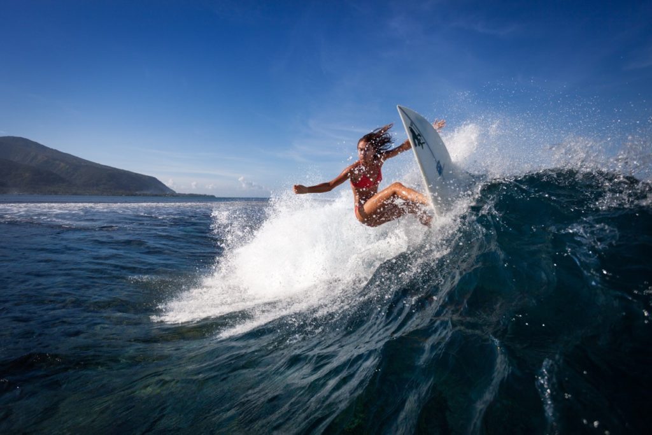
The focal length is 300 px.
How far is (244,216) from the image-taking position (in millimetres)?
27938

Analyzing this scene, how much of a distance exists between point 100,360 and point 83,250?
743 cm

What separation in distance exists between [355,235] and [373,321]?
423 cm

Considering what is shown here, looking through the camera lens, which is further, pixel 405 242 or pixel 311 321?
pixel 405 242

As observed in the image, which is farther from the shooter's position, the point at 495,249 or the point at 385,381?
the point at 495,249

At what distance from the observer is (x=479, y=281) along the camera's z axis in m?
3.39

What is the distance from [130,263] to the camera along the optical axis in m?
8.04

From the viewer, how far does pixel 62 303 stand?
4996 millimetres

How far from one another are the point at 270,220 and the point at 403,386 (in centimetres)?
1031

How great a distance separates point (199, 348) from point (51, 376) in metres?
1.42

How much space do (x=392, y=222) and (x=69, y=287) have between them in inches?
265

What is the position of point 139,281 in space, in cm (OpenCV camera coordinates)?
(-411, 142, 661)

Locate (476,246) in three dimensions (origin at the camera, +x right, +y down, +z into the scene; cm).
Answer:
(205, 40, 408)

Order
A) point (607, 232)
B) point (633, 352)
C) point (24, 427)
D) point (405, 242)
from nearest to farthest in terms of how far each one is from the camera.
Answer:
point (633, 352) → point (24, 427) → point (607, 232) → point (405, 242)

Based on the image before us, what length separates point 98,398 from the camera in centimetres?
281

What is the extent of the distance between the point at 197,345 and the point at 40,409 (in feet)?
4.84

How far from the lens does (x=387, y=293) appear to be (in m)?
4.14

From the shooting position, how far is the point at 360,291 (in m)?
4.52

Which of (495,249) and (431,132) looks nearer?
(495,249)

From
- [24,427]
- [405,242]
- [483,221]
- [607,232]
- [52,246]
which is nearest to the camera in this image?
[24,427]

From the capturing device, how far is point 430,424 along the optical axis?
1896mm

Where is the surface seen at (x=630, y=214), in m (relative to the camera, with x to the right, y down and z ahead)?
(3.44, -0.03, 3.39)

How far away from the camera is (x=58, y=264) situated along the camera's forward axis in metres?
7.36
